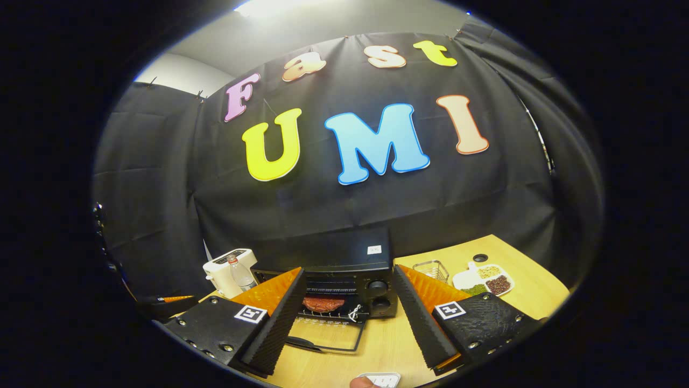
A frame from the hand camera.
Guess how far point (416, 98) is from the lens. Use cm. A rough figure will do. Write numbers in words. fifty-two centimetres
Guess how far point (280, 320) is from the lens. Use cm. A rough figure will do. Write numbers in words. seven centimetres
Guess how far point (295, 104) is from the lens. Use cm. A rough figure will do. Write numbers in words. sixty-two centimetres
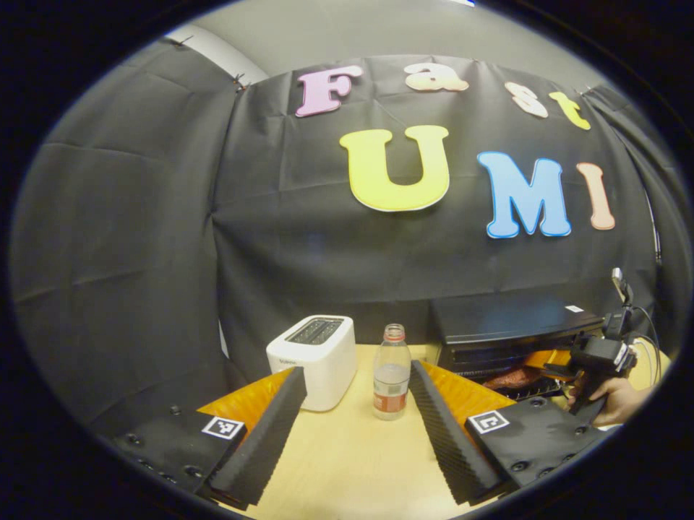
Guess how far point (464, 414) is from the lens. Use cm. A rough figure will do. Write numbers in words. seven centimetres
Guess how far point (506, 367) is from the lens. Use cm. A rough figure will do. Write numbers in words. twenty-eight centimetres
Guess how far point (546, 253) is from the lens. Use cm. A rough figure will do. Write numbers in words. fifty-five centimetres
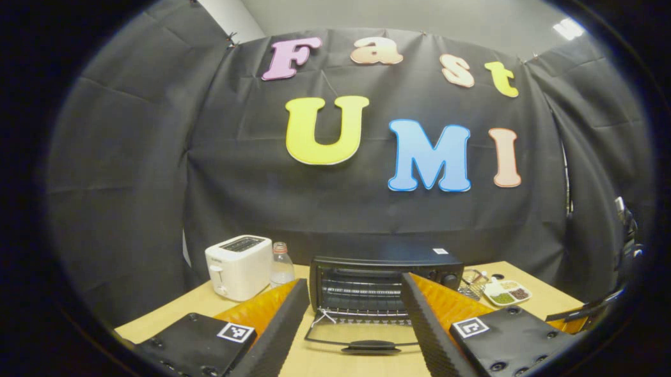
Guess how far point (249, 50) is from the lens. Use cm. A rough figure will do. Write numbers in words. eighty-six centimetres
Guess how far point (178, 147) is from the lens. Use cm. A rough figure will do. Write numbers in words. seventy centimetres
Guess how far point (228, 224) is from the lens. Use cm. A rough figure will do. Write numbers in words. eighty-two centimetres
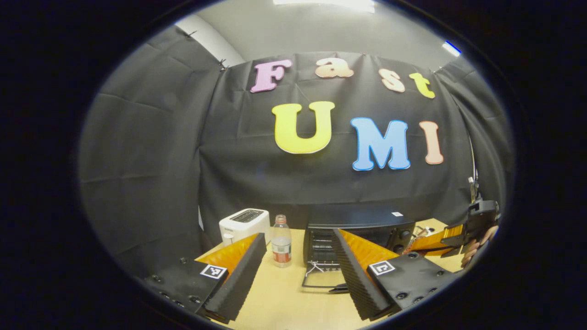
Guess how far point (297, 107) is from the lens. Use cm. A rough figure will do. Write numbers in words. seventy-six centimetres
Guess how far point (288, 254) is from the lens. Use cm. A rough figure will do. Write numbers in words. forty-one centimetres
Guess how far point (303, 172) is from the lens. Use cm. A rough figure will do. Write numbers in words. seventy-five centimetres
